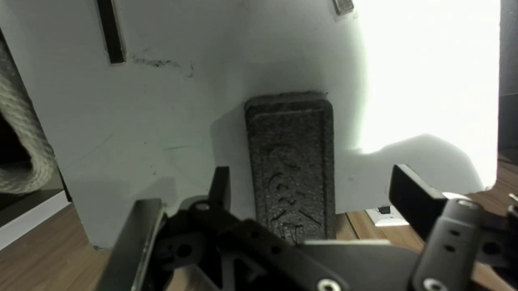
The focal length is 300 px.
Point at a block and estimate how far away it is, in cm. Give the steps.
Location: (291, 161)
Edges: (251, 172), (334, 163)
Span in the image = √((334 - 251)² + (172 - 163)²) = 83 px
Physical span ≈ 4.7 cm
Distance = focal length · physical span / span in the image = 300 · 4.7 / 83 = 17.0 cm
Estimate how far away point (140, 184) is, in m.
0.219
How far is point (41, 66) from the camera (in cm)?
20.0
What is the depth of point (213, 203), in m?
0.115
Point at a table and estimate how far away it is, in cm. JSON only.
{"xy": [182, 105], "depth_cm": 20.0}
